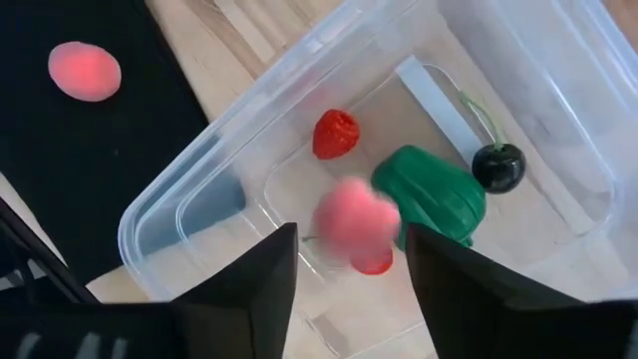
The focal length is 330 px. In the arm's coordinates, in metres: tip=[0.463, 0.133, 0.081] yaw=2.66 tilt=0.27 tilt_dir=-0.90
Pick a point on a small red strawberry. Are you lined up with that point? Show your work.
Small red strawberry: pixel (335, 136)
Spot straight below the gripper: (372, 193)
Error right in the picture: about -0.021 m
Error up in the picture: about 0.026 m
Picture right, in the arm's axes = (cos(yaw), sin(yaw)) = (cos(2.66), sin(2.66)) = (-0.886, 0.463)
Picture up, in the arm's axes = (-sin(yaw), cos(yaw)) = (-0.463, -0.886)
Move = error right * picture right + error up * picture up = -0.021 * (-0.886, 0.463) + 0.026 * (-0.463, -0.886) = (0.007, -0.033) m
Target = tip + move = (0.463, 0.133) + (0.007, -0.033) = (0.470, 0.100) m
Distance to move = sqrt(0.007^2 + (-0.033)^2) = 0.034 m
Lined up (within 0.02 m)? 0.034 >= 0.02, so no
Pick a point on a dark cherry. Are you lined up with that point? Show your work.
Dark cherry: pixel (499, 165)
Spot straight below the gripper: (372, 193)
Error right in the picture: about 0.059 m
Error up in the picture: about 0.014 m
Picture right, in the arm's axes = (cos(yaw), sin(yaw)) = (cos(2.66), sin(2.66)) = (-0.886, 0.463)
Picture up, in the arm's axes = (-sin(yaw), cos(yaw)) = (-0.463, -0.886)
Move = error right * picture right + error up * picture up = 0.059 * (-0.886, 0.463) + 0.014 * (-0.463, -0.886) = (-0.059, 0.015) m
Target = tip + move = (0.463, 0.133) + (-0.059, 0.015) = (0.404, 0.148) m
Distance to move = sqrt((-0.059)^2 + 0.015^2) = 0.061 m
Lined up (within 0.02 m)? 0.061 >= 0.02, so no
